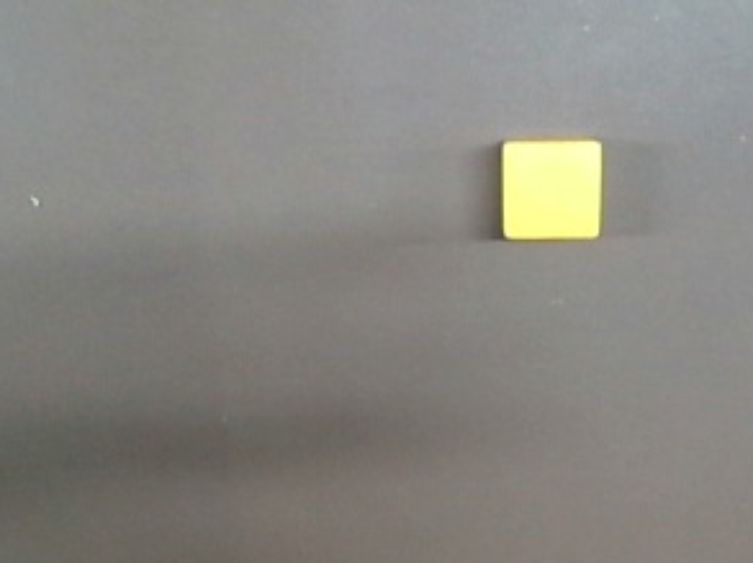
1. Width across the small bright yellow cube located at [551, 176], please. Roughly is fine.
I'd say 5 cm.
